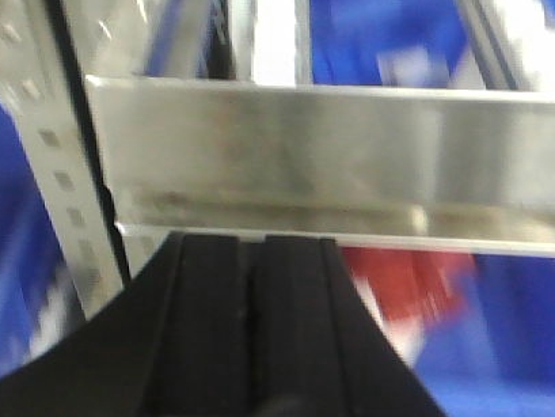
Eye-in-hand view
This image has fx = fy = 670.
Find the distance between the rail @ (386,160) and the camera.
I'd say 12.7 in.

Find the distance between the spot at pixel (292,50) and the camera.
I'd say 13.3 in.

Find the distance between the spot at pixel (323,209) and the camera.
I'd say 13.6 in.

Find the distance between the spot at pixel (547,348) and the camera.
I'd say 33.6 in.

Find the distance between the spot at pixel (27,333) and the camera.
I'd say 31.1 in.

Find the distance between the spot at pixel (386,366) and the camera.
I'd say 3.4 in.

